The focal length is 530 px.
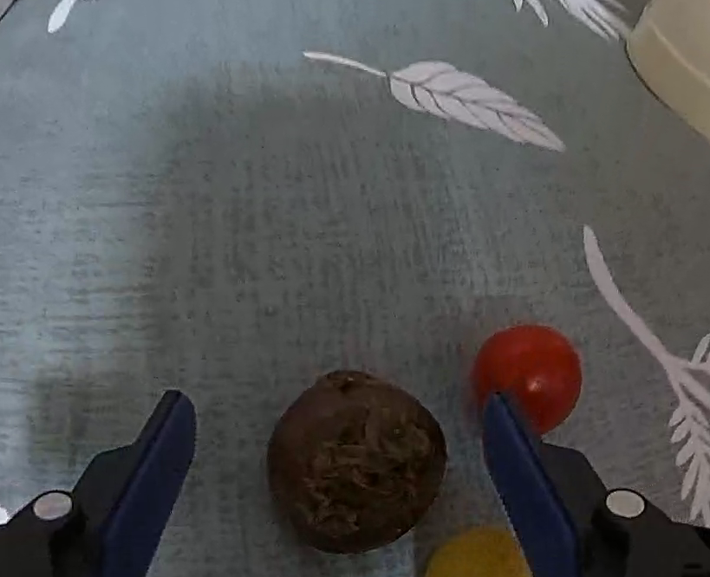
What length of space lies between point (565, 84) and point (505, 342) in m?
0.166

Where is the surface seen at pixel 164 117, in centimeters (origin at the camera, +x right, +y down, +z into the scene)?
(-7.0, -6.3, 18.1)

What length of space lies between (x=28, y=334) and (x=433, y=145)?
0.150 metres

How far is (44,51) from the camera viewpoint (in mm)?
197

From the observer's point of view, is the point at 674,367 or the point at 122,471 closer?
the point at 122,471

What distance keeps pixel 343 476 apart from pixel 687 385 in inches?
4.75

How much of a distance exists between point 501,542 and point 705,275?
0.141m

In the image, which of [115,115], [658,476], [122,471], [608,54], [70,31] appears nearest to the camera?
[122,471]

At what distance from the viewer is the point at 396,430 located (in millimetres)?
113

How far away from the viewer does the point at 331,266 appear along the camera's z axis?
0.157m

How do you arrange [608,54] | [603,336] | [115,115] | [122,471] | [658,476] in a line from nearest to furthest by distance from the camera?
[122,471] → [658,476] → [603,336] → [115,115] → [608,54]

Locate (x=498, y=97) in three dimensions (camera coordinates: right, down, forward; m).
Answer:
(0.062, -0.081, 0.212)

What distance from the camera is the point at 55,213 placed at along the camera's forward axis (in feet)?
0.502

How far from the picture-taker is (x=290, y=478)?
0.109 metres

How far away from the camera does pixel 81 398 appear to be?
12.5cm

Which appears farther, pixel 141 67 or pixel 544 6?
pixel 544 6

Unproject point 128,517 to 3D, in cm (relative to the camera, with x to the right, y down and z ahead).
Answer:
(-3.4, 3.6, 7.1)

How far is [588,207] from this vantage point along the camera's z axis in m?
0.184

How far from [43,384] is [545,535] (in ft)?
0.410

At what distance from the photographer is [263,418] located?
0.429 feet

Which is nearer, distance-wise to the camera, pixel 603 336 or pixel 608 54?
pixel 603 336

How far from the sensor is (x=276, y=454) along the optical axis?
11.4cm

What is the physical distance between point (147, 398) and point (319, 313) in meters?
0.052
